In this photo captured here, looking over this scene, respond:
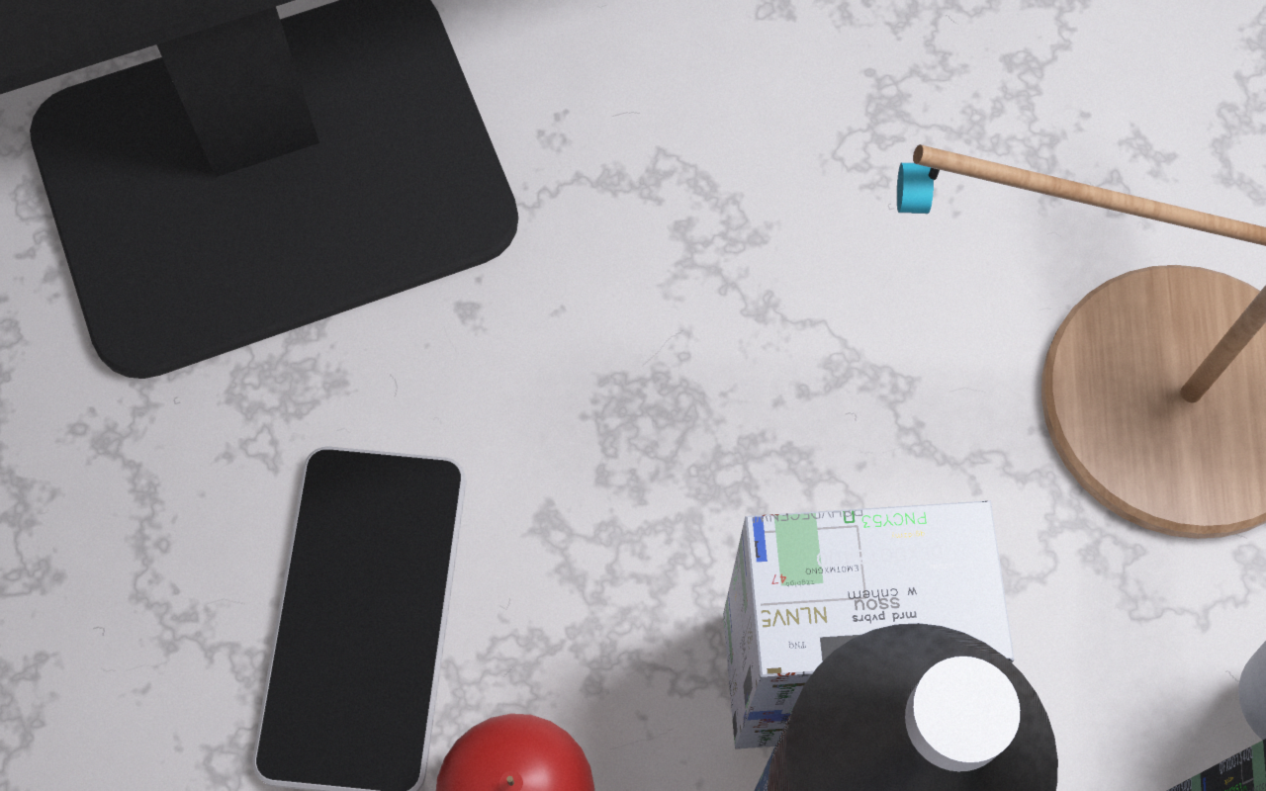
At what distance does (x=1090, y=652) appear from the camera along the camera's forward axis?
82.1 centimetres

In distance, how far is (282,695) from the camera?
2.634 feet

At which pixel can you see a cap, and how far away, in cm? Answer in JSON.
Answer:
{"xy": [914, 189], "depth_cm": 65.4}

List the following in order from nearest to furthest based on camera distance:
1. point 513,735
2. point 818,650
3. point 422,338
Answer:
point 818,650 < point 513,735 < point 422,338

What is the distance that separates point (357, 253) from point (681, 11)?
221mm

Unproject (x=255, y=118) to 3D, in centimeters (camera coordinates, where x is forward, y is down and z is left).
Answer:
(86.2, -13.5, 18.4)

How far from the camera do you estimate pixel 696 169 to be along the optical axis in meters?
0.91

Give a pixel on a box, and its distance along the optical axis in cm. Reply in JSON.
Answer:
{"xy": [850, 593], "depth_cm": 67.0}

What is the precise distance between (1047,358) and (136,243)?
1.490 ft

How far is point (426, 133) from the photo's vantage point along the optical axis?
2.972ft

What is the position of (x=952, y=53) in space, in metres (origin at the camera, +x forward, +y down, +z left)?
(0.937, -0.181, -0.170)

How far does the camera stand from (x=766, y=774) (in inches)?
25.99

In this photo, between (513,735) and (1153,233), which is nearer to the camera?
(513,735)

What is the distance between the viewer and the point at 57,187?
2.931 feet

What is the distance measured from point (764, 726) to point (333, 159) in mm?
365

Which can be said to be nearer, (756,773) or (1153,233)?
(756,773)

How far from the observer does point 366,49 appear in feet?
3.03

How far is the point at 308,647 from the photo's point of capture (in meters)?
0.81

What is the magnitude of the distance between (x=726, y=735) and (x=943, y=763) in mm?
311
